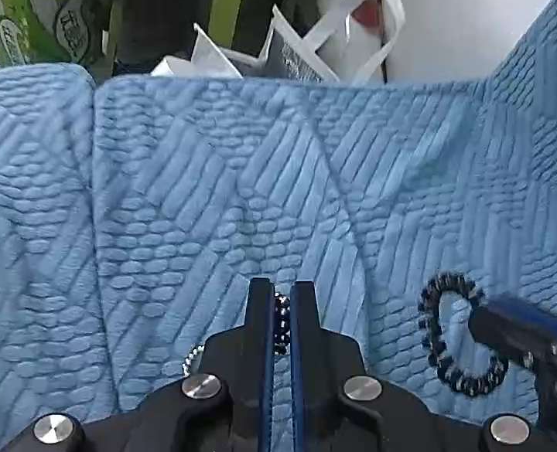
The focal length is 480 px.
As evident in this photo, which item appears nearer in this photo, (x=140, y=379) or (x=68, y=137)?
(x=140, y=379)

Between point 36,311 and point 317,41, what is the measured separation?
0.51 m

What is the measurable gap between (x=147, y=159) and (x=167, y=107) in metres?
0.05

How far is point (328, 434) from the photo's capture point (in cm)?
7.2

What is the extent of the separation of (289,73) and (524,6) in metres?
0.34

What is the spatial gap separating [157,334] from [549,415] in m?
0.19

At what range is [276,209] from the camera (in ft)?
1.03

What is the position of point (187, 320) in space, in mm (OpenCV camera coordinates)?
(-50, 53, 258)

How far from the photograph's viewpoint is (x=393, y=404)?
7.3cm

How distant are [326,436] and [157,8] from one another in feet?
2.77

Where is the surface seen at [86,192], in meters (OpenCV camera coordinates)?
(-0.118, -0.018, 0.275)

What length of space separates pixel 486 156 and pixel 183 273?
297mm

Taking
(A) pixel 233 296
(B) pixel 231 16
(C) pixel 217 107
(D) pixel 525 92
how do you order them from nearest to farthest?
(A) pixel 233 296
(C) pixel 217 107
(D) pixel 525 92
(B) pixel 231 16

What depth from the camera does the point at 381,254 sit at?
0.32m

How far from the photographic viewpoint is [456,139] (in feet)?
1.32

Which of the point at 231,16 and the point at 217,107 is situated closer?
the point at 217,107

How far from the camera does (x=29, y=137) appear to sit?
0.939 feet

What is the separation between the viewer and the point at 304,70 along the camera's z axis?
2.041 ft

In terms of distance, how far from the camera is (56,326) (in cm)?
23.6

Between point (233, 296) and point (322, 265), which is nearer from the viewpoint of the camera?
point (233, 296)

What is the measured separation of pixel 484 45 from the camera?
21.10 inches

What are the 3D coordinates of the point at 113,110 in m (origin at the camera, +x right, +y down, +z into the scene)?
(-0.116, -0.078, 0.312)

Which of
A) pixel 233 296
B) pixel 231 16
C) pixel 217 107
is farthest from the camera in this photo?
pixel 231 16
